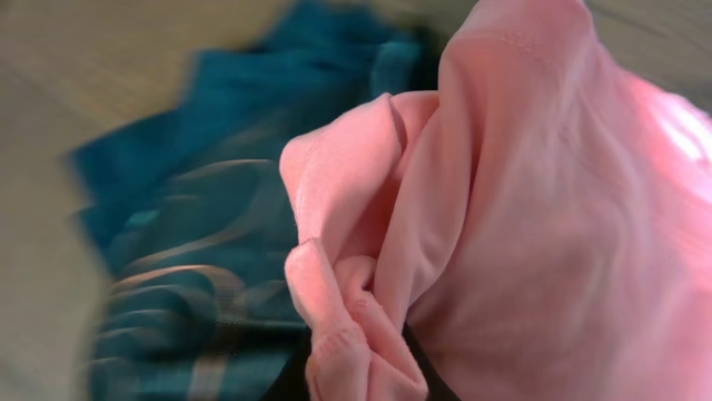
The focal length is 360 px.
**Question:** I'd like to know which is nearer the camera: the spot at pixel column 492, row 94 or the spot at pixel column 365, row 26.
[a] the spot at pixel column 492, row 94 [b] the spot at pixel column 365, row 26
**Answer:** a

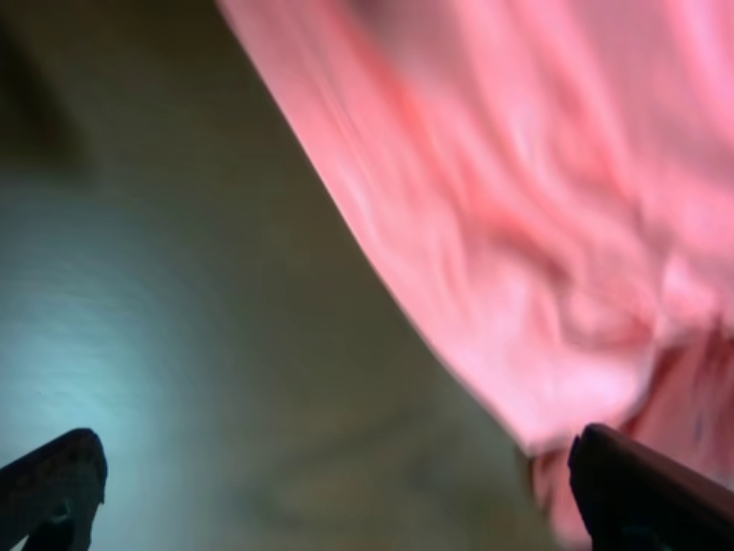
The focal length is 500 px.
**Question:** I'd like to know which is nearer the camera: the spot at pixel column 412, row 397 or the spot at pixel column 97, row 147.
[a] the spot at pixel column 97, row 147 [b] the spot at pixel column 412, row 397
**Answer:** a

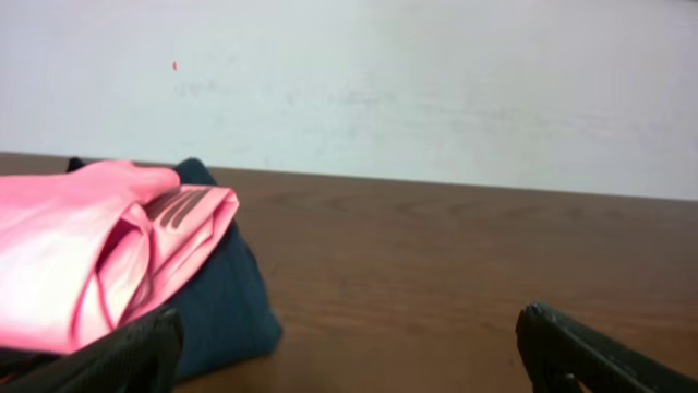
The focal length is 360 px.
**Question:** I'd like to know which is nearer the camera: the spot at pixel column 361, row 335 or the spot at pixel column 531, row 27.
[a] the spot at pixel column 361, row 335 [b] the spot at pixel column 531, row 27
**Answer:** a

